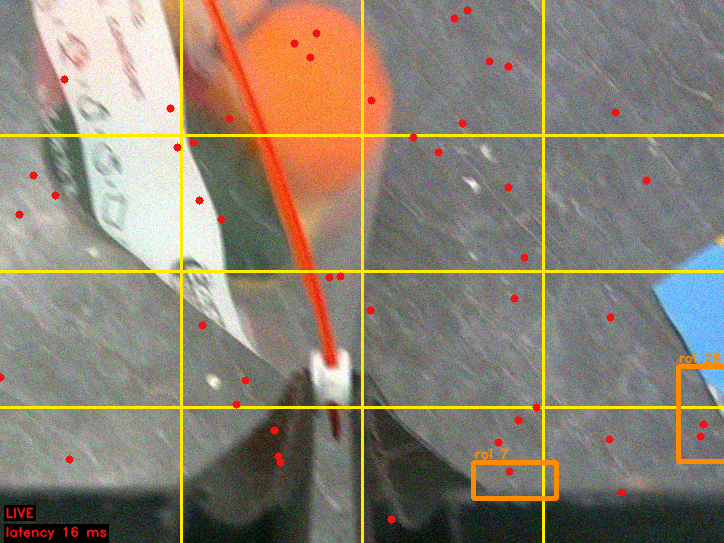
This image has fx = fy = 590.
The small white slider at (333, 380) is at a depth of 5.3 inches.
